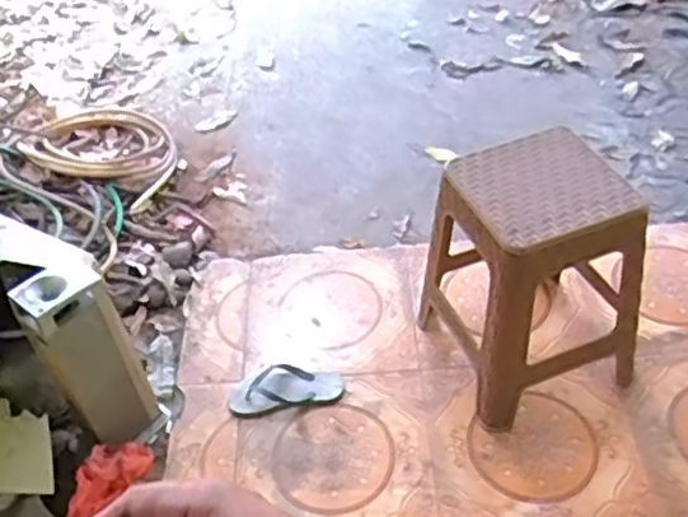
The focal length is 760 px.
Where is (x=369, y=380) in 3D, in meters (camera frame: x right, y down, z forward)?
(0.055, 0.263, 1.653)

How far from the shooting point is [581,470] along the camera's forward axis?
146.1 cm

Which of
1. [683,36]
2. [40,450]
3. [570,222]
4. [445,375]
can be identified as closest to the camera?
[570,222]

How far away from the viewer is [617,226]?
4.232ft

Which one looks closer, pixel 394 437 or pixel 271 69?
pixel 394 437

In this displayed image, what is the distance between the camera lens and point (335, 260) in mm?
1910

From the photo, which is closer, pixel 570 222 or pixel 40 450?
pixel 570 222

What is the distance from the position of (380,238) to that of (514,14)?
116.5 cm

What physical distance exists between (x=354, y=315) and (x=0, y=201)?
1033 mm

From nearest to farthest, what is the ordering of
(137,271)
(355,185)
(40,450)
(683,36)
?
(40,450) → (137,271) → (355,185) → (683,36)

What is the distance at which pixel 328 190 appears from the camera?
2131 millimetres

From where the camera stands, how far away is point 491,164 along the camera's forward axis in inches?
55.28

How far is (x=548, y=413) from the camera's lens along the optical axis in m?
1.564

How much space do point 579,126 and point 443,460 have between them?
1.209 metres

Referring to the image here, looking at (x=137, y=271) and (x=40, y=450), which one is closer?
(x=40, y=450)

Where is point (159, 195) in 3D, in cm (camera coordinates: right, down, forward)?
(-52.2, -17.8, 213.5)

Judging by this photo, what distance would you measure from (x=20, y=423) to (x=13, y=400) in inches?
3.74

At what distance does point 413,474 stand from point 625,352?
1.590 ft

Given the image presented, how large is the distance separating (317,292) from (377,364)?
0.811 feet

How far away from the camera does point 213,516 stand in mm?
318

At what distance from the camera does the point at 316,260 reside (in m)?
1.921

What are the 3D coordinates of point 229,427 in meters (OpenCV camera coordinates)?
(-0.237, 0.349, 1.568)

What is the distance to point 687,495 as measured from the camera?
4.606ft
